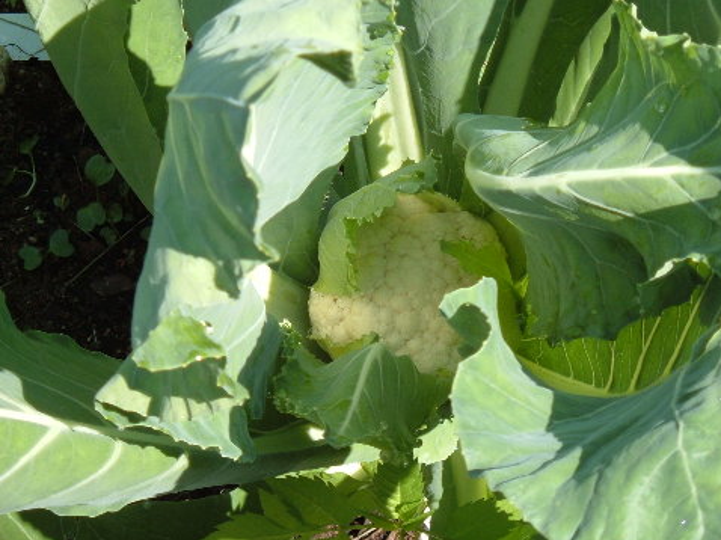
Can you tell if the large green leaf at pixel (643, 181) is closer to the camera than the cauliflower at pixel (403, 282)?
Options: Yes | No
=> Yes
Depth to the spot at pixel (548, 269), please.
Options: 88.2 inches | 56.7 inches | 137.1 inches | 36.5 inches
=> 36.5 inches
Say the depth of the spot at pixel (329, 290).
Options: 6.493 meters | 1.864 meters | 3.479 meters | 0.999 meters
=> 0.999 meters
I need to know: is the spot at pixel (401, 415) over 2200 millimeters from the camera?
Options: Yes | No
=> No
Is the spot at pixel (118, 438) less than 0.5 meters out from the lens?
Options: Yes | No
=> No
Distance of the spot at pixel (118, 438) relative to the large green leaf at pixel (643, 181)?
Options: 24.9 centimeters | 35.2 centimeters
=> 35.2 centimeters
